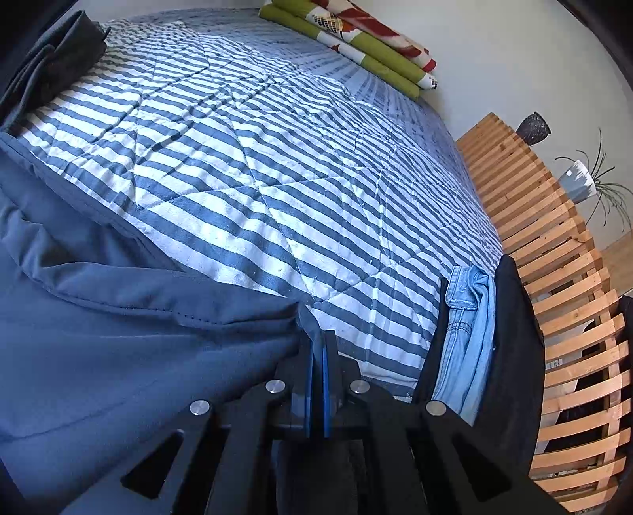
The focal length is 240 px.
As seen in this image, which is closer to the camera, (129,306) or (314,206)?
(129,306)

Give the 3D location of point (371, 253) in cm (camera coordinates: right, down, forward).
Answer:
(5.0, -1.9, 22.1)

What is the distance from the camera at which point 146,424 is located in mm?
74

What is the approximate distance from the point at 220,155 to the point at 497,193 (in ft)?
2.674

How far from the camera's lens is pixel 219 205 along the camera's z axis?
0.163 meters

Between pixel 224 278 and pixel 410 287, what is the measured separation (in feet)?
0.562

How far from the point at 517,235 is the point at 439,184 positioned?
328 millimetres

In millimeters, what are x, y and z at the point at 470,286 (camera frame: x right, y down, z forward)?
(180, 14, 246)

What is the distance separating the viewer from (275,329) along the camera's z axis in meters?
0.128

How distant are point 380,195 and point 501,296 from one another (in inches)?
7.01

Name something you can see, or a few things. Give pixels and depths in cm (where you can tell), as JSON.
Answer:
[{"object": "striped bed", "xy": [276, 166], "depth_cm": 20.6}, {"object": "navy pants", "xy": [99, 337]}]

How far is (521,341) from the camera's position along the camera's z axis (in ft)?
0.607

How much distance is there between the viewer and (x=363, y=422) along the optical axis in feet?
0.216

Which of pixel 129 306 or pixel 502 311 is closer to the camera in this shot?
pixel 129 306

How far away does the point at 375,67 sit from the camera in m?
0.759

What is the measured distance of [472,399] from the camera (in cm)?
14.5

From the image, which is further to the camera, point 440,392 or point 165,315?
point 440,392

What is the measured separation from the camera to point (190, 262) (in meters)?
0.138
